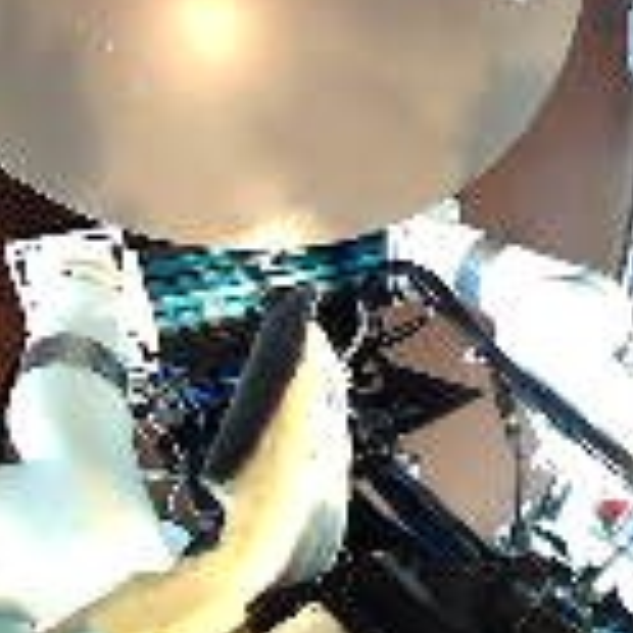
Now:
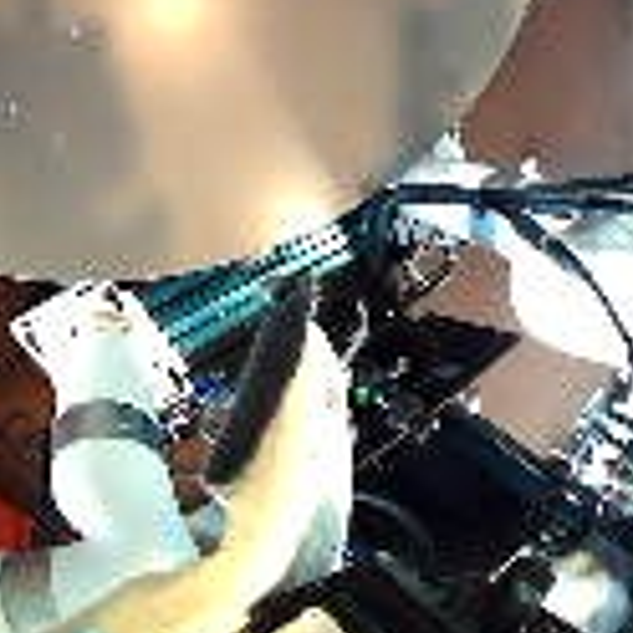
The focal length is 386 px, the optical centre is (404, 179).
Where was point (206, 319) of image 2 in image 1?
[192, 304]
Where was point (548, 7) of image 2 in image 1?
[553, 113]
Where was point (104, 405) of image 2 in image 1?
[86, 341]
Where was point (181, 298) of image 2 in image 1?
[176, 277]
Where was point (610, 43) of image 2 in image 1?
[601, 163]
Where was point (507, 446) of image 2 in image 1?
[439, 515]
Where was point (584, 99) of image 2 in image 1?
[567, 210]
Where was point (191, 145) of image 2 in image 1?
[248, 135]
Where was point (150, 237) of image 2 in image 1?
[184, 202]
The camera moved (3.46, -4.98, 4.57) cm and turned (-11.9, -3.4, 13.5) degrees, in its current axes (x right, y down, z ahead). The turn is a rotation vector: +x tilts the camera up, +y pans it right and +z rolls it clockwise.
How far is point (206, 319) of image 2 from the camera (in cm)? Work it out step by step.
Match in image 1: (192, 304)
Lens distortion: too large to triangulate
Depth ≈ 39.1 cm
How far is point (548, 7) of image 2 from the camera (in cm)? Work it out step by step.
Match in image 1: (553, 113)
Lens distortion: too large to triangulate
Depth ≈ 170.8 cm
